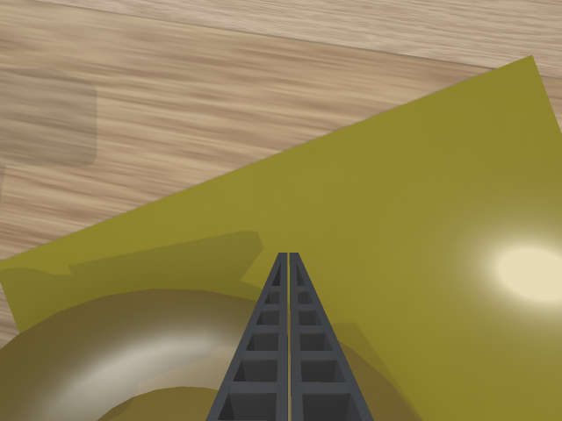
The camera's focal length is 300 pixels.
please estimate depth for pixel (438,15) Roughly 71.2 cm from the viewpoint.
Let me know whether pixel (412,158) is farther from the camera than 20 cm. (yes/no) no
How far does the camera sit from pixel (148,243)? Around 13.9 cm.
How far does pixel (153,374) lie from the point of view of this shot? It's about 13.3 cm away.
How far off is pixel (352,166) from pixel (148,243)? About 9.8 cm.
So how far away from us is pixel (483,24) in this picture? Approximately 70.6 cm.
